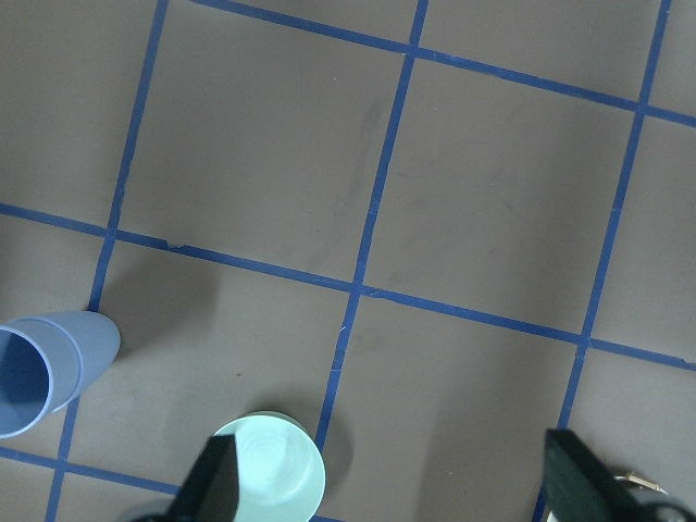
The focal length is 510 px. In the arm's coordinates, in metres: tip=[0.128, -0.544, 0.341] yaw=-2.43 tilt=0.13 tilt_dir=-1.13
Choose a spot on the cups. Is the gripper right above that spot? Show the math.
Cups: pixel (49, 369)
Going straight down, the gripper lands at: (352, 323)
Gap right in the image ~ -0.218 m
Gap up in the image ~ -0.011 m
Image right, in the arm's axes = (cos(yaw), sin(yaw)) = (cos(-2.43), sin(-2.43)) = (-0.757, -0.653)
Image up, in the arm's axes = (-sin(yaw), cos(yaw)) = (0.653, -0.757)
Move = gap right * image right + gap up * image up = -0.218 * (-0.757, -0.653) + (-0.011) * (0.653, -0.757) = (0.158, 0.151) m
Target = tip + move = (0.128, -0.544) + (0.158, 0.151) = (0.286, -0.393) m
Length of the move = sqrt(0.158**2 + 0.151**2) = 0.219 m
Lined up (within 0.02 m)? 0.219 >= 0.02, so no
